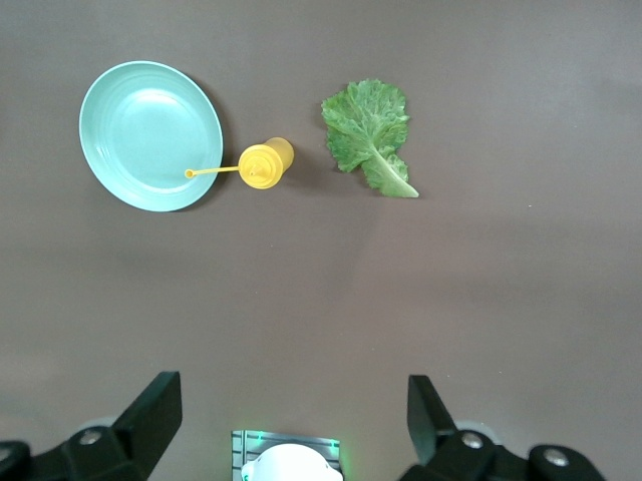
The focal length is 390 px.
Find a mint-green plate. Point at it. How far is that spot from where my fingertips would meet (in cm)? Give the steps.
Where the fingertips would meet: pixel (298, 383), depth: about 16.4 cm
Mint-green plate: pixel (150, 127), depth: about 53.9 cm
Ahead = object depth - fingertip depth = 53.9 - 16.4 = 37.5 cm
Right of the fingertips: about -23.0 cm
Down from the fingertips: about -22.0 cm
Straight-line distance = sqrt(ahead^2 + right^2 + down^2) = sqrt(37.5^2 + (-23.0)^2 + (-22.0)^2) = 49.2 cm
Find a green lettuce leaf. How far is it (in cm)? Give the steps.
Pixel: (366, 119)
Opposite edges: (361, 81), (374, 187)
Span in the image = sqrt((374 - 361)^2 + (187 - 81)^2) = 107 px
Actual span: about 14.0 cm
Depth = focal length * actual span / span in the image = 390 * 14.0 / 107 = 51.0 cm
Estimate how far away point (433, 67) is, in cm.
50.3
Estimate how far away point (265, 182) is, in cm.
41.2
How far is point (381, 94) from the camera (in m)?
0.508
